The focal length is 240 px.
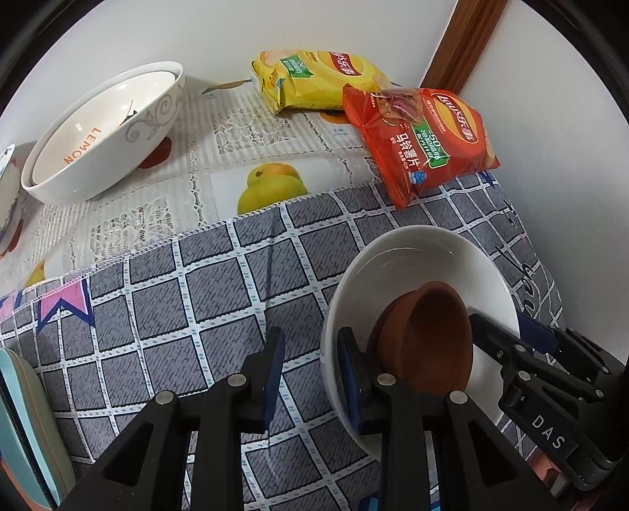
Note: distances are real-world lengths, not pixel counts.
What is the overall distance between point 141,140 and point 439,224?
0.850 ft

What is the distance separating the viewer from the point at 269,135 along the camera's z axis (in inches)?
8.00

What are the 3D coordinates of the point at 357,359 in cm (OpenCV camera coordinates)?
(1.8, 3.3, 8.7)

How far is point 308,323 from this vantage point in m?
0.145

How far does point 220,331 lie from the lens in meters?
0.134

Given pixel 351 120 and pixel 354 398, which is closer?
pixel 354 398

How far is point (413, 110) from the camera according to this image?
160mm

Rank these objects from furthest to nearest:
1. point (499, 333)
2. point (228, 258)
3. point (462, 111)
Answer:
point (462, 111) → point (228, 258) → point (499, 333)

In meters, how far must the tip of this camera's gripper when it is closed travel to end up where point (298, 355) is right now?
0.017

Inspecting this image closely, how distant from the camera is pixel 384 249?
0.375 ft

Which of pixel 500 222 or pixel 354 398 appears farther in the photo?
pixel 500 222

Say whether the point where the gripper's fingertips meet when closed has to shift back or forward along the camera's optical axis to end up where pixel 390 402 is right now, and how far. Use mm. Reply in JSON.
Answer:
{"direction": "back", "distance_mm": 65}

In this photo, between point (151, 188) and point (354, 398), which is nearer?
point (354, 398)

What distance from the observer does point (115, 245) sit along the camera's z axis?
0.139m

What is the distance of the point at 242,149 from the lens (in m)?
0.193

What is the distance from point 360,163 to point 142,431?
0.229 metres

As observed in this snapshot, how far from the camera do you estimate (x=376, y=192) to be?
0.191m

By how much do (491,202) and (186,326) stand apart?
338mm

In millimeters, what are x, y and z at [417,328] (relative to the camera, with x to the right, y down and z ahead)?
(58, 30, 121)

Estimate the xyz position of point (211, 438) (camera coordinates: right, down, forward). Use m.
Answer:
(-0.026, 0.044, 0.049)

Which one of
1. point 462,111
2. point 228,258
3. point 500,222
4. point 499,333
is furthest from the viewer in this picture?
point 500,222

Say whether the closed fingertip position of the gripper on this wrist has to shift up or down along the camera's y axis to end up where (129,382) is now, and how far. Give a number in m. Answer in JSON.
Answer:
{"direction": "down", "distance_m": 0.036}

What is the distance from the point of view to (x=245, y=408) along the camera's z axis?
0.067 metres

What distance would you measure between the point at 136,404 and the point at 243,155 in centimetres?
21.1

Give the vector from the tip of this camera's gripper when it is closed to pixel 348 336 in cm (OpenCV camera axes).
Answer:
(1.7, -0.8, -3.0)

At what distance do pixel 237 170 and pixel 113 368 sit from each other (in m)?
0.175

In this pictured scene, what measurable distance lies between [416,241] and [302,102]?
0.617 ft
